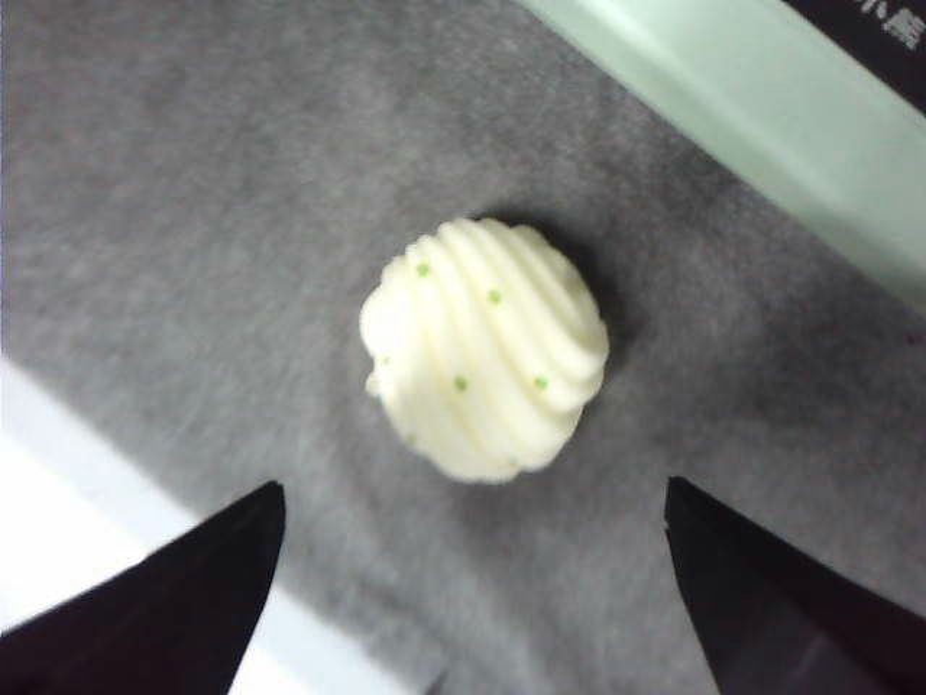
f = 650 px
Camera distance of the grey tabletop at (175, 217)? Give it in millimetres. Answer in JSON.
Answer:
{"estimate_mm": 168}
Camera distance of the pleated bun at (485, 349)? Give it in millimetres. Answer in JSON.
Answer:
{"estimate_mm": 132}
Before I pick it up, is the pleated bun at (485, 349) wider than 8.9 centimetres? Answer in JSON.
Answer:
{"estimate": false}
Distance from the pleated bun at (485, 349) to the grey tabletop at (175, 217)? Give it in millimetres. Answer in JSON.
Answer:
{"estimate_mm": 93}
